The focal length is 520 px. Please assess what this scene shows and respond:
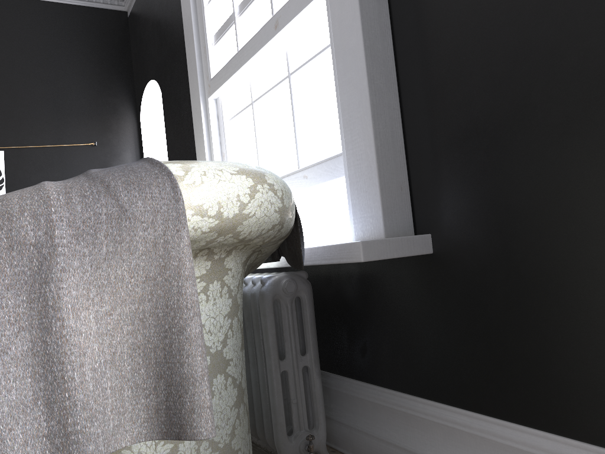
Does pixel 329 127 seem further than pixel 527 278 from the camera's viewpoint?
Yes

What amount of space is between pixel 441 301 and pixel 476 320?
16 cm

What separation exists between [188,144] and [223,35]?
1.14 m

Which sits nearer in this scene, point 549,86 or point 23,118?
point 549,86

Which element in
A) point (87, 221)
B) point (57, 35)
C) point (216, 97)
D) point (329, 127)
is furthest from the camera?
point (57, 35)

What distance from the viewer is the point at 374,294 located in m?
2.09

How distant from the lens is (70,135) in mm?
4960

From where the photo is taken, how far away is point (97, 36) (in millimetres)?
5153

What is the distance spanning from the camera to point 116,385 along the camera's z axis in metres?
0.94

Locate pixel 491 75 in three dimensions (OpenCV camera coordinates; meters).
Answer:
(0.55, -0.47, 1.52)

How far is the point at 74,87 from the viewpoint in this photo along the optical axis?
5.01 m

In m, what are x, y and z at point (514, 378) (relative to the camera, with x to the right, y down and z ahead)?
(0.62, 0.41, 1.53)

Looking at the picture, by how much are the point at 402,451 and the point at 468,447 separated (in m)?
0.34

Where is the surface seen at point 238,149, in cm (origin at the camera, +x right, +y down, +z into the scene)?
(-38, -52, 308)

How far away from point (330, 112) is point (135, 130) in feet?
11.8

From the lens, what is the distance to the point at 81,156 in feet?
16.4

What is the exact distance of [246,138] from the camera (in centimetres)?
297

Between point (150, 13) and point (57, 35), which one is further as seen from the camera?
point (57, 35)

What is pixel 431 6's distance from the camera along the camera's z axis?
1.70 meters

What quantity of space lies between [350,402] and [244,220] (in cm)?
137

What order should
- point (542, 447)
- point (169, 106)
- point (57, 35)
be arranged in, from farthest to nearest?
point (57, 35) → point (169, 106) → point (542, 447)

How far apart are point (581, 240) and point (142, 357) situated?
1082 mm

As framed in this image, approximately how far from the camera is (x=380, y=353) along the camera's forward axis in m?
2.09
